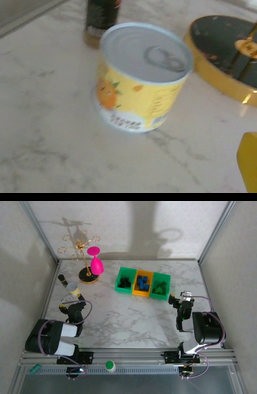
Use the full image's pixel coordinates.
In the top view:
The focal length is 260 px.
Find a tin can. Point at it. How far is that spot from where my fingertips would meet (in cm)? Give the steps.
Where the fingertips would meet: pixel (107, 144), depth ≈ 9.5 cm
Tin can: pixel (140, 79), depth ≈ 18.5 cm
Forward = object depth - fingertip depth = 18.5 - 9.5 = 9.0 cm
Right of the fingertips ≈ 2.4 cm
Down from the fingertips ≈ -1.8 cm
Distance = sqrt(forward^2 + right^2 + down^2) = sqrt(9.0^2 + 2.4^2 + (-1.8)^2) = 9.5 cm
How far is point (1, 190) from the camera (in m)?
0.170
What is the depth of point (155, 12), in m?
0.385
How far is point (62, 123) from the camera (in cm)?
21.8
